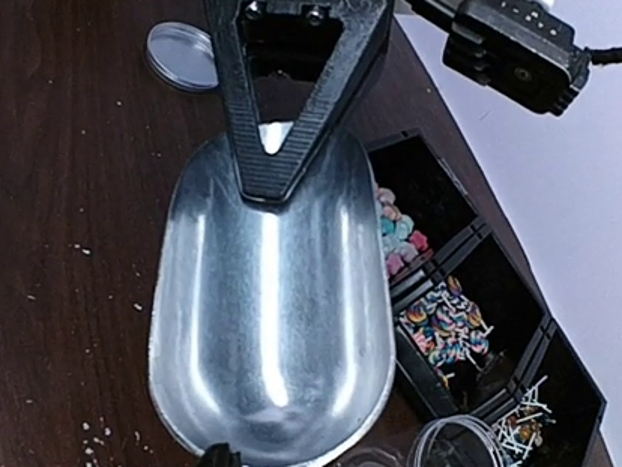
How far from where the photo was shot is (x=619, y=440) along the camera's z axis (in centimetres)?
57.3

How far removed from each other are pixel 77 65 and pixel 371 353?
0.378 metres

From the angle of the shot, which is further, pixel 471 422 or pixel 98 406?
pixel 471 422

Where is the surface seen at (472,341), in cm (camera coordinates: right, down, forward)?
(16.0, 11.0, 48.6)

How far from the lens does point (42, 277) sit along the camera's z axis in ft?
0.954

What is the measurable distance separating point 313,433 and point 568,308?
2.113ft

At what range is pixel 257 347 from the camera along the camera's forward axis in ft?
0.442

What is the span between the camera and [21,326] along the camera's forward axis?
0.880 feet

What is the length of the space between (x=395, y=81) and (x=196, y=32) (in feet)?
1.091

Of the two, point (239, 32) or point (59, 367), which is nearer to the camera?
point (239, 32)

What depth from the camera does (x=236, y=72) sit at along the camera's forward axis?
0.160 meters

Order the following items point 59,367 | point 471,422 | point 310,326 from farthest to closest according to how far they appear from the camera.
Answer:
point 471,422 → point 59,367 → point 310,326

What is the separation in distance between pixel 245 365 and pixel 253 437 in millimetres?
22

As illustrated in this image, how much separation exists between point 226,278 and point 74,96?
1.004ft

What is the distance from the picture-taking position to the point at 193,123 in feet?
1.421

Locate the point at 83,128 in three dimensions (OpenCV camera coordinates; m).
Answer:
(-0.177, -0.079, 0.362)

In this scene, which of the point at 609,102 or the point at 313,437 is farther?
the point at 609,102

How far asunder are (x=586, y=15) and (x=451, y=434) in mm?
622

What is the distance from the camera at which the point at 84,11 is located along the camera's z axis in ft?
1.373

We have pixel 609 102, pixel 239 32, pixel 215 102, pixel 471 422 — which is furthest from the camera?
pixel 609 102

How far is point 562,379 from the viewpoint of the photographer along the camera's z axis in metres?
0.476

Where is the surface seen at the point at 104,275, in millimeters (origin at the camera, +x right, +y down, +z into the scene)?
(-136, 29, 318)

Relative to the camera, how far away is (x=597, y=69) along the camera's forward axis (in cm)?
61.1
